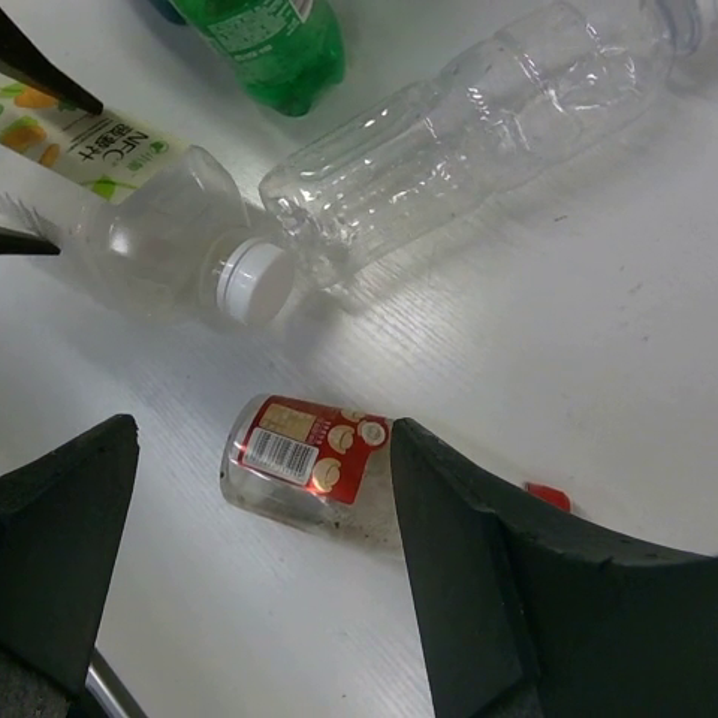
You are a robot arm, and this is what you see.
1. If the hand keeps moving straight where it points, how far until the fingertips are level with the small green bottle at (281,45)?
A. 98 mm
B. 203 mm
B
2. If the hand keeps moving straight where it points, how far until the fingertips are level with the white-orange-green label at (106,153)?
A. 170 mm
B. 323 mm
A
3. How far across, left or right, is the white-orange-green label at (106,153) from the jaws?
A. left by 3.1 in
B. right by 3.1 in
A
